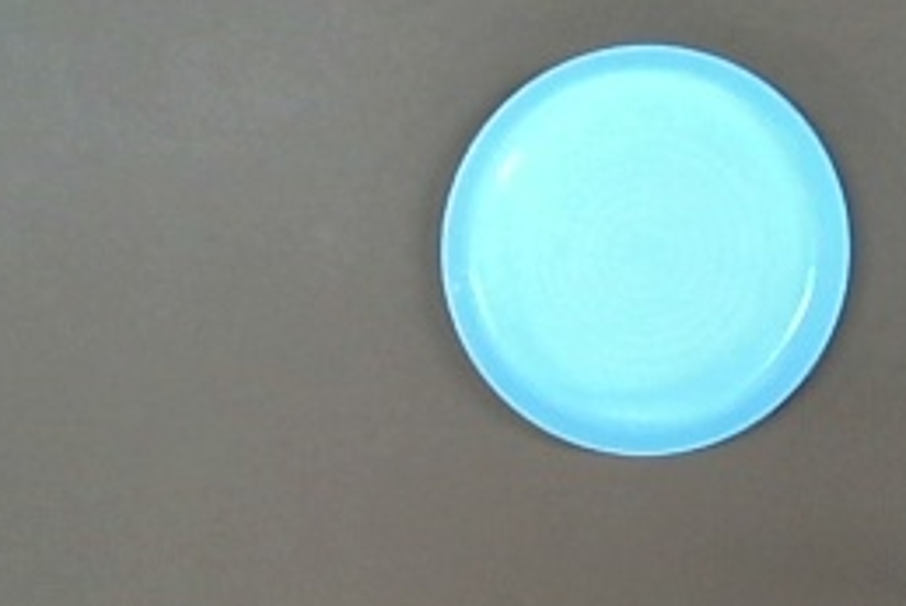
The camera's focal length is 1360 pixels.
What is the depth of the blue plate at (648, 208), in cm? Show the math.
Real size: about 18.5 cm
Edges: (645, 47), (645, 453)
Apparent size = 453 - 47 = 406 px
Distance from the camera = focal length * real size / apparent size = 1360 * 18.5 / 406 = 62.0 cm
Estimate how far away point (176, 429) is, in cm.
65.5
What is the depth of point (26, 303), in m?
0.644
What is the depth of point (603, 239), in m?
0.629
